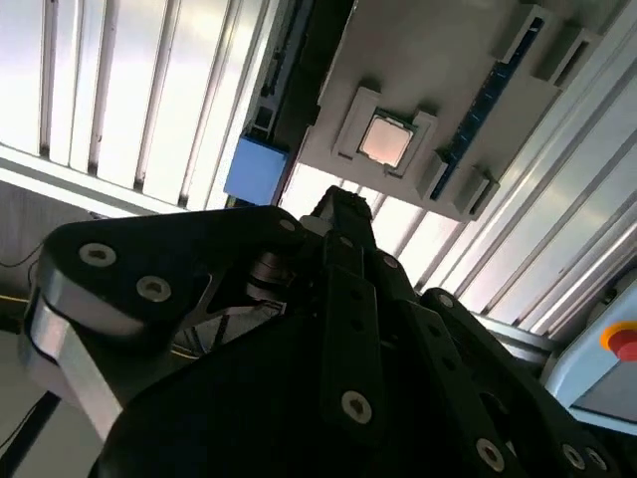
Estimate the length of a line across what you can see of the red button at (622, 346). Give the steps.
Real size: about 2.7 cm
Endpoints: (622, 331), (622, 360)
Size in the image = 360 - 331 = 29 px
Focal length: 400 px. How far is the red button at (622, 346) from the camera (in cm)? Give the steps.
Distance from the camera = focal length * real size / size in the image = 400 * 2.7 / 29 = 37.2 cm
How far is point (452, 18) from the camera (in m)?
0.263
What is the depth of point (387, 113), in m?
0.296
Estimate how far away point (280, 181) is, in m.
0.167
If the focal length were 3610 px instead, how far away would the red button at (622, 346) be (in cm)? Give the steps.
Distance from the camera = focal length * real size / size in the image = 3610 * 2.7 / 29 = 336.1 cm
